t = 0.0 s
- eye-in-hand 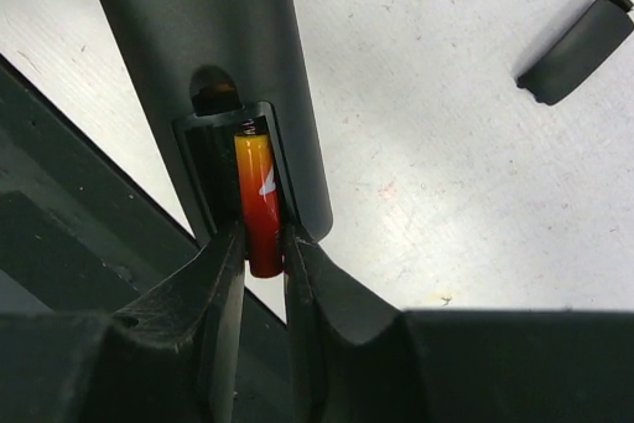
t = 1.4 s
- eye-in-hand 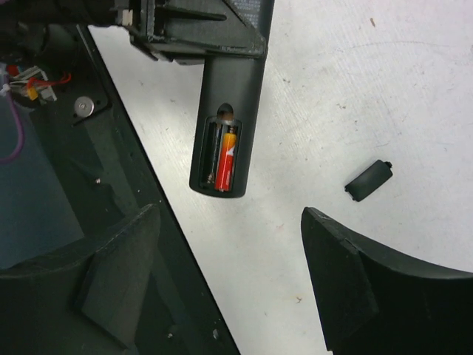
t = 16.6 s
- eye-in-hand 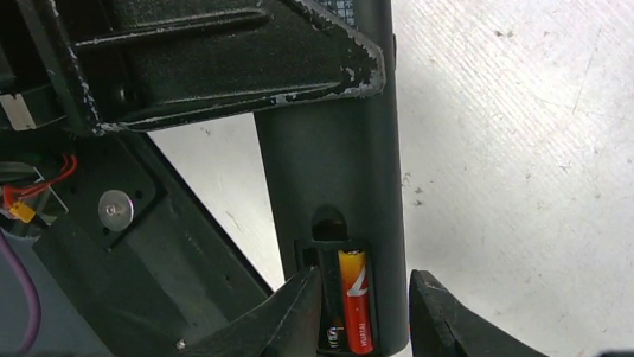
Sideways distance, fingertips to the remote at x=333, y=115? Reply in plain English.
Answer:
It comes to 0.3 inches left.
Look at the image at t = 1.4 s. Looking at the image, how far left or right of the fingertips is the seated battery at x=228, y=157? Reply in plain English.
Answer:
Around 0.1 inches left.
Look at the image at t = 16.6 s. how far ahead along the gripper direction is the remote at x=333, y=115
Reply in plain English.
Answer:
The remote at x=333, y=115 is 1.2 inches ahead.
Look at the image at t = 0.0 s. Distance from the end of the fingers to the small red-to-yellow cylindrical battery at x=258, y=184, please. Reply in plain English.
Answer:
Distance is 0.8 inches.
